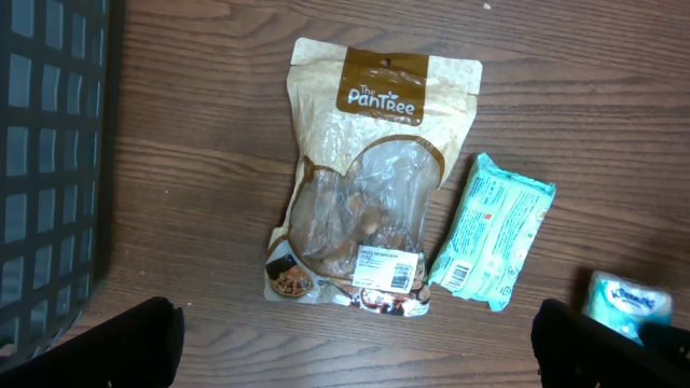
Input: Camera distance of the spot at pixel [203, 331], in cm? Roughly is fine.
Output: 33
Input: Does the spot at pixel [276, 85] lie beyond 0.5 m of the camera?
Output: nope
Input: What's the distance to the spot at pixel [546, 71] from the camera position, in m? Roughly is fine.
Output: 0.31
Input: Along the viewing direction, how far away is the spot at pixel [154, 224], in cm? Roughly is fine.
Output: 31
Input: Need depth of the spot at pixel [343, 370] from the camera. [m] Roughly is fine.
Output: 0.34
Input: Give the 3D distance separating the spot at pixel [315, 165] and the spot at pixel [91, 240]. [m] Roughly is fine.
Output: 0.18
